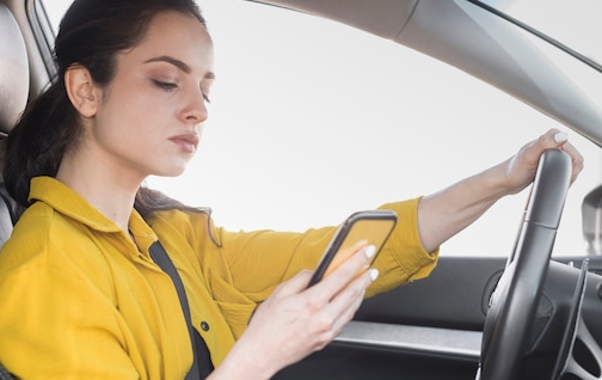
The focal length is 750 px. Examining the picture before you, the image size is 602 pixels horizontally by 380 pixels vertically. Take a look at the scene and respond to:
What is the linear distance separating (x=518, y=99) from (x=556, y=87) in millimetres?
83

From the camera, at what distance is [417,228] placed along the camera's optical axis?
1.37m

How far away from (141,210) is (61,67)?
315 millimetres

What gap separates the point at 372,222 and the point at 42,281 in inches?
17.1

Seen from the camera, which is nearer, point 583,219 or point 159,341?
point 159,341

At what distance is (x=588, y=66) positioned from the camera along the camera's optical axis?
5.45 ft

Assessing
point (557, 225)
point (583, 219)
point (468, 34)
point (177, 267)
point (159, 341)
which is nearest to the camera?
point (557, 225)

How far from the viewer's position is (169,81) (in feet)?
4.01

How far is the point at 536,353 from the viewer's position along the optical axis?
1.18 metres

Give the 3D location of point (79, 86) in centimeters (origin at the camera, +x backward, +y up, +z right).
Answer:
(-125, 17, -37)

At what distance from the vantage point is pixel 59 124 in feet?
4.28

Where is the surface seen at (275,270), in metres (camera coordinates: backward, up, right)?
(-1.50, -0.16, -0.05)

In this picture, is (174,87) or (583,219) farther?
(583,219)

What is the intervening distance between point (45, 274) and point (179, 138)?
0.32 meters

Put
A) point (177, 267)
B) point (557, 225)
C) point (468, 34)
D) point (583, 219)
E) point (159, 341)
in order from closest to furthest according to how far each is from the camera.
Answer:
point (557, 225), point (159, 341), point (177, 267), point (468, 34), point (583, 219)

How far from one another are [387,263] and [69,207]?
22.8 inches

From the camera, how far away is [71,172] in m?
1.25

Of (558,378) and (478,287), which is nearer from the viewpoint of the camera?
(558,378)

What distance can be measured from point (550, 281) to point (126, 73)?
0.76 m

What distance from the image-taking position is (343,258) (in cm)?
91

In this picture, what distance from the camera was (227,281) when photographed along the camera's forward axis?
150 cm

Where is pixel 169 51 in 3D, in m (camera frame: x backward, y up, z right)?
(-1.25, 0.23, -0.22)

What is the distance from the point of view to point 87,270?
1057 millimetres
